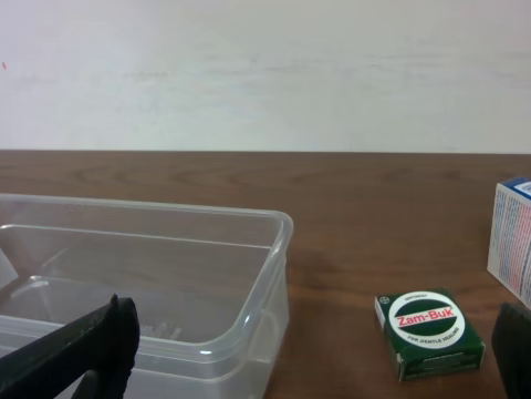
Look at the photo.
Seen from the wrist camera, the green Zam-Buk box seen at (435, 344) is offset from the fingertips by 9 centimeters to the right.
The up/down move of the end effector in its own frame that lines it up with the green Zam-Buk box seen at (435, 344) is 13 centimeters down.
Along the camera's viewing axis, the green Zam-Buk box seen at (435, 344) is 26 centimeters out.
In the gripper's forward direction, the gap from the tips to the container seen at (61, 251) measures 22 centimeters.
The lateral offset of the container seen at (61, 251) from the gripper fingertips is 25 centimeters to the left.
